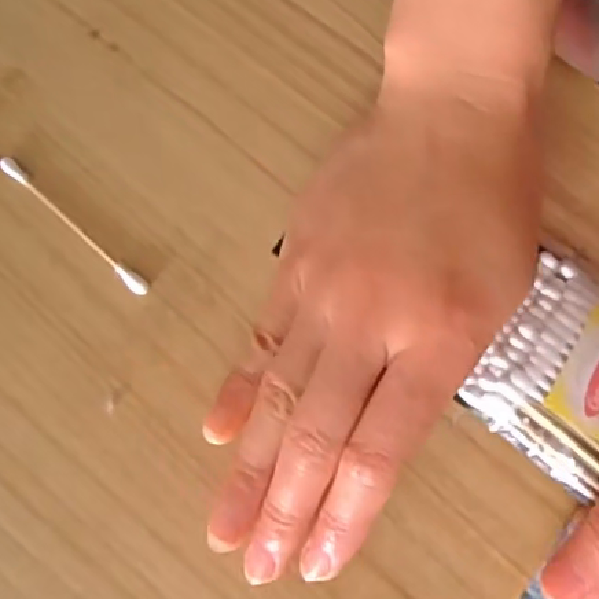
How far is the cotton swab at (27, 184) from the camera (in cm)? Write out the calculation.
Opposite edges: (0, 157), (147, 295)
Actual size ≈ 7.2 cm
Apparent size = sqrt((147 - 0)^2 + (295 - 157)^2) = 202 px
Focal length ≈ 780 px
Distance from the camera = focal length * actual size / apparent size = 780 * 7.2 / 202 = 27.8 cm
